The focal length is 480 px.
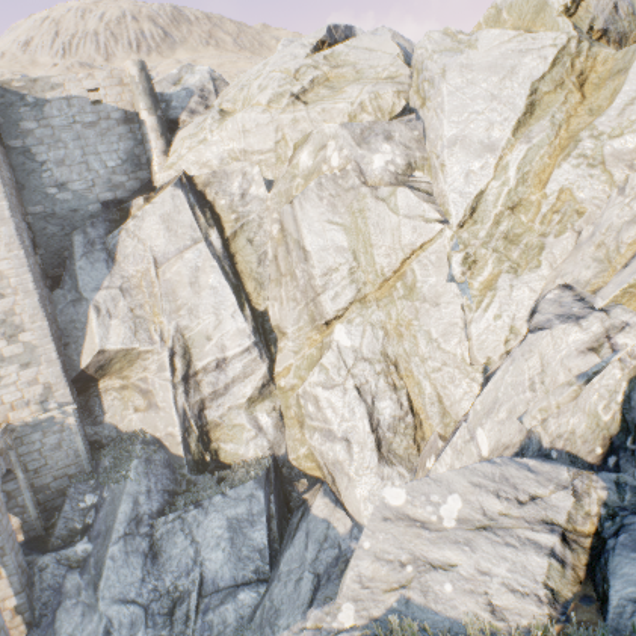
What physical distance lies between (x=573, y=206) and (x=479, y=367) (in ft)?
17.7

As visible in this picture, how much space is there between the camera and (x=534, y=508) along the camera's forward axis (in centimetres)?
735

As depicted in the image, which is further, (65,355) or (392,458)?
(65,355)

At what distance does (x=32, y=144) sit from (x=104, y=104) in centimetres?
364

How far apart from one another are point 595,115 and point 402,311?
871 cm

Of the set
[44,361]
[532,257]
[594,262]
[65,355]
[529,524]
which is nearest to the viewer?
[529,524]

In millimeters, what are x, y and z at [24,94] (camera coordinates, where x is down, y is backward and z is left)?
(-10229, -22616, 13154)

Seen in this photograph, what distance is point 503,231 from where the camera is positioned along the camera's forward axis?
14125 mm

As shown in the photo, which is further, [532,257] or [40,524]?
[40,524]

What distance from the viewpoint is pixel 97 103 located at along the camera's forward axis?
23829 millimetres

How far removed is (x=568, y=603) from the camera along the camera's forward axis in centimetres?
628

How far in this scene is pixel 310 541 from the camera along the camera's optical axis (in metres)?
17.1

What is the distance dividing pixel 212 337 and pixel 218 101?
1236 cm

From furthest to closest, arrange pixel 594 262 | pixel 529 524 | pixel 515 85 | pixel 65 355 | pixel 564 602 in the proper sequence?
pixel 65 355, pixel 515 85, pixel 594 262, pixel 529 524, pixel 564 602

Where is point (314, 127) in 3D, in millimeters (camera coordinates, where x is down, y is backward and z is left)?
(-8529, -20958, 104)

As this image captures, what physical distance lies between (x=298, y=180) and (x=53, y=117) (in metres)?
12.1

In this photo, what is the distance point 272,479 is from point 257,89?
17364 mm

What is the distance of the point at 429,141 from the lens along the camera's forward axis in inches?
652

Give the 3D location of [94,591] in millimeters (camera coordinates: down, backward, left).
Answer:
(9318, -18736, 7583)

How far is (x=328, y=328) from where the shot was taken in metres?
18.1

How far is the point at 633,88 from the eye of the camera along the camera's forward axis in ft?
41.6

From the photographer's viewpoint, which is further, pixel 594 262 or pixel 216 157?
pixel 216 157

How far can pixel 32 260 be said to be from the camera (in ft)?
72.0
